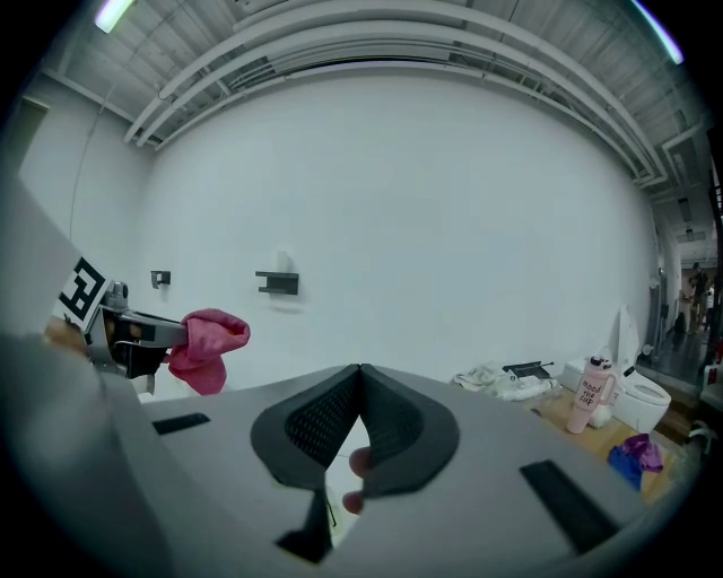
How far away does pixel (388, 417) sit from the point where this was shot?
[A] 2.1 cm
[B] 7.5 cm
[C] 14.0 cm
[D] 4.0 cm
Answer: [B] 7.5 cm
Say the depth of pixel (264, 242).
[A] 128.8 cm
[B] 72.9 cm
Answer: [B] 72.9 cm
From where this photo was taken, how far away is pixel (389, 342)?
[A] 38.1 cm
[B] 68.3 cm
Answer: [B] 68.3 cm
How far off is pixel (462, 375) from whoever took this picture?
[A] 37.9 cm
[B] 64.3 cm
[C] 22.3 cm
Answer: [B] 64.3 cm
Does pixel (409, 323) sit beyond the 90 cm mark from the camera?
[A] No
[B] Yes
Answer: [A] No
Compute the norm of the vector from pixel (409, 323) to pixel (462, 375).
[A] 34.8 cm
[B] 24.4 cm
[C] 70.5 cm
[D] 49.5 cm
Answer: [A] 34.8 cm
Give me the depth of pixel (458, 309).
[A] 65.4 cm
[B] 151.9 cm
[C] 99.7 cm
[D] 42.9 cm
Answer: [A] 65.4 cm
